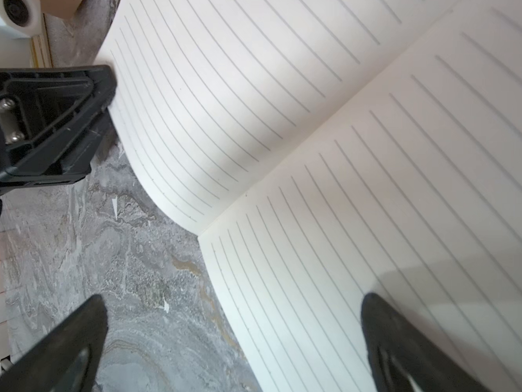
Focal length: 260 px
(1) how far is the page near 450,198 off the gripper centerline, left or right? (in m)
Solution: 0.072 to the right
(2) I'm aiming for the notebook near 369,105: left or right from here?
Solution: right
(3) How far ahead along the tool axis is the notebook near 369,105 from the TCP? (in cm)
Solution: 3.7
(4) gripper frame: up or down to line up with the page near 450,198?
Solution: up
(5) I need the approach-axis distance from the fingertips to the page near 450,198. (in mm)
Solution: 12
